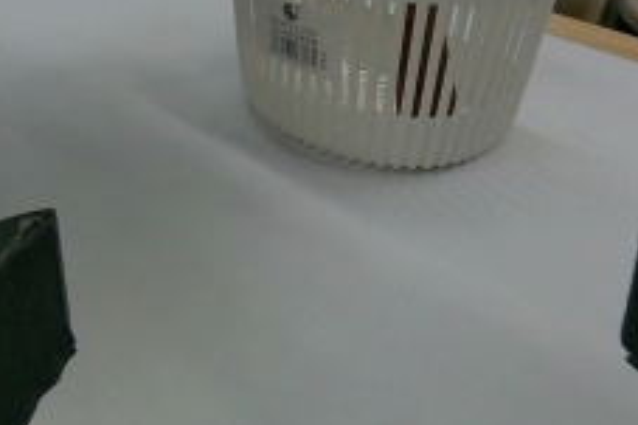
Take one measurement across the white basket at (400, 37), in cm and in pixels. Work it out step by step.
Real size ≈ 14.0 cm
Edges: (236, 14), (547, 25)
Size in pixels = √((547 - 236)² + (25 - 14)²) = 311 px
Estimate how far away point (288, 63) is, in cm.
27.2
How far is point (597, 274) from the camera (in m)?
0.236
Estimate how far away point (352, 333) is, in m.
0.211
